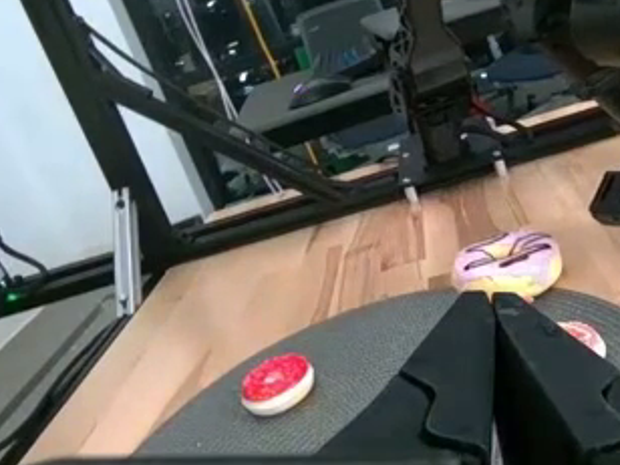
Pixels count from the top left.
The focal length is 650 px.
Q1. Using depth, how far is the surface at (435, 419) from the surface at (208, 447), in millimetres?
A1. They're about 403 millimetres apart.

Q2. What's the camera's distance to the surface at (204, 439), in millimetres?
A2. Roughly 451 millimetres.

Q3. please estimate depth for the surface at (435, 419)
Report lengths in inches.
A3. It's about 2.5 inches away.

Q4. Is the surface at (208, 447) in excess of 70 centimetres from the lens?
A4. Nope.

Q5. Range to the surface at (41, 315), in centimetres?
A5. 89.9 centimetres.

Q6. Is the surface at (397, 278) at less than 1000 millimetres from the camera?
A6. Yep.

